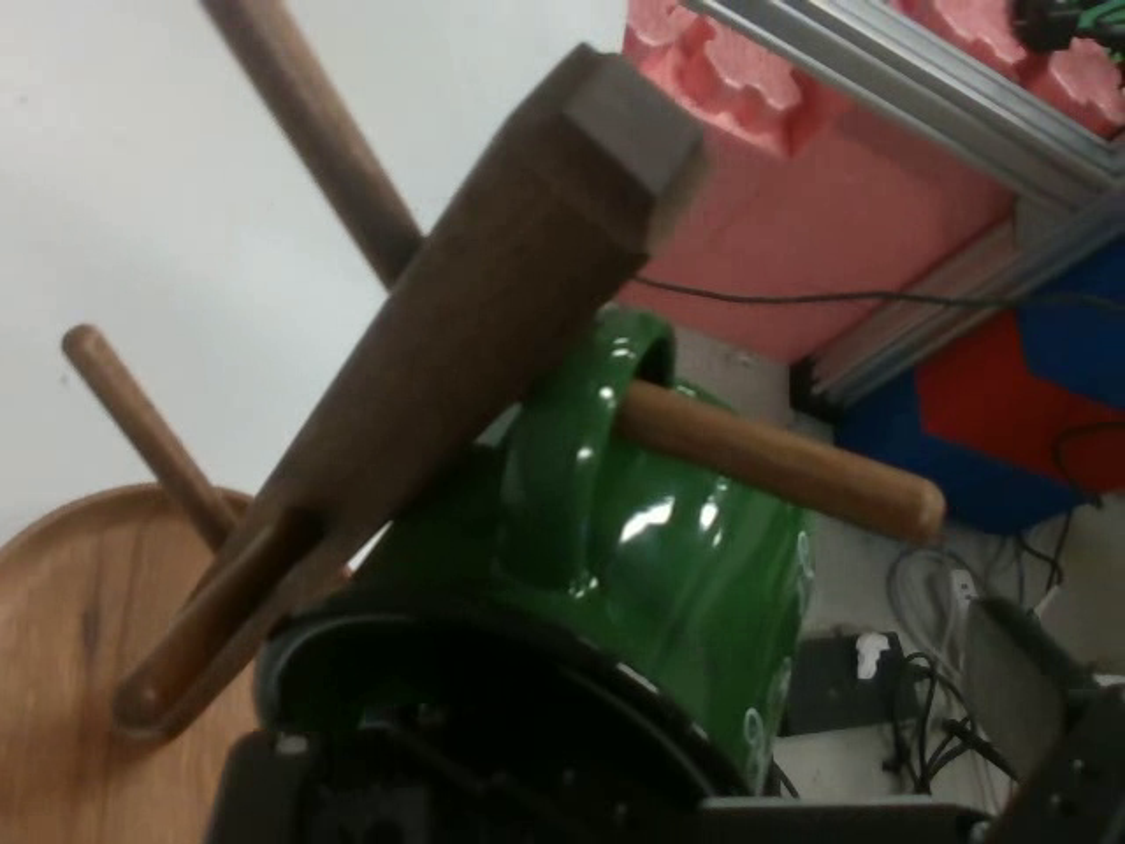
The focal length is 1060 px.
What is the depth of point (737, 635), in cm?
16.8
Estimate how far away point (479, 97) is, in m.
0.570
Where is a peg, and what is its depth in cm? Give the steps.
Position in the image: (774, 466)
Edges: (623, 406), (942, 521)
Apparent size = √((942 − 623)² + (521 − 406)²) = 339 px
Actual size ≈ 4.6 cm
Depth = focal length × actual size / apparent size = 1060 × 4.6 / 339 = 14.4 cm
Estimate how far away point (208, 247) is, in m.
0.453
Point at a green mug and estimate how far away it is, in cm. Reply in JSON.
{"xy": [651, 545], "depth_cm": 16.2}
